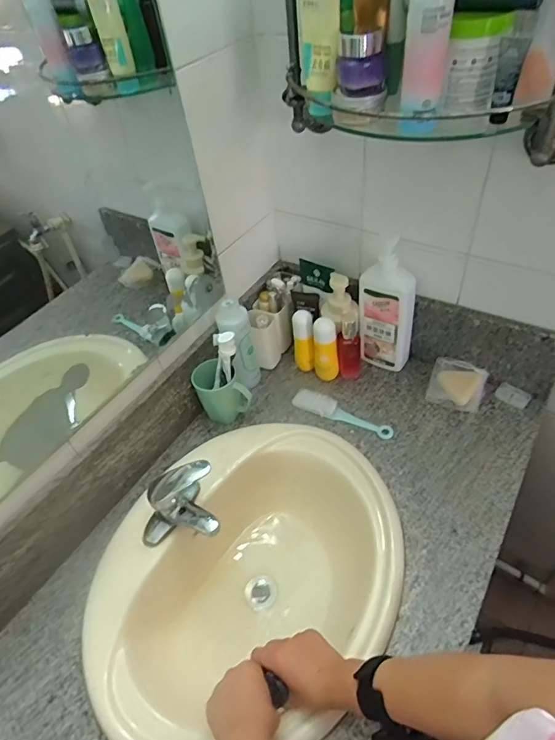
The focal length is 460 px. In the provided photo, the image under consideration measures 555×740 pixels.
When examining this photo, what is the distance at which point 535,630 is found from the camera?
4.027 ft

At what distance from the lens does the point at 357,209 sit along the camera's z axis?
2.689 ft

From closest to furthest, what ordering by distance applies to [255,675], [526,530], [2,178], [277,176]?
[255,675]
[277,176]
[526,530]
[2,178]

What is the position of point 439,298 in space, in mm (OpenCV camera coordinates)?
(304, -134, 855)

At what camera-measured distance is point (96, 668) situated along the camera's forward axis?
0.626m

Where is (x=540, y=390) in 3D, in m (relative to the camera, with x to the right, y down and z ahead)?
(0.478, 0.037, 0.829)

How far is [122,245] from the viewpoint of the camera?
1243mm

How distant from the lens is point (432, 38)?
46.1 cm

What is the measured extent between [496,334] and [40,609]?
88.2 cm

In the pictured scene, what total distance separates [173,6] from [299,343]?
599mm

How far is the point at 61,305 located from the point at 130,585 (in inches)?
30.61

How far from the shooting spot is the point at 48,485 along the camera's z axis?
679 millimetres

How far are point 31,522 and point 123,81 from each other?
28.20 inches

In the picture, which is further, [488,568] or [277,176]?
[277,176]

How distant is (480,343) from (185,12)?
2.450 feet

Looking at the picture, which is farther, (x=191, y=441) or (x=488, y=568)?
(x=191, y=441)

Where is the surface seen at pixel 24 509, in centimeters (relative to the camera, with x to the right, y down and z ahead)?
(-36.5, 20.1, 66.0)

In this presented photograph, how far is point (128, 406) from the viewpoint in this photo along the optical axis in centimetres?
75.8

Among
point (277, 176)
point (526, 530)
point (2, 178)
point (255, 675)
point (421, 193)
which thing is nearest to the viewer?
point (255, 675)

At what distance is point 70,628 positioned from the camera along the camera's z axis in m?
0.681

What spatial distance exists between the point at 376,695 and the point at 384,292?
1.956ft

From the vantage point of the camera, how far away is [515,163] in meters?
0.619

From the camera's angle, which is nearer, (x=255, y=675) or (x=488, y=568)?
(x=255, y=675)
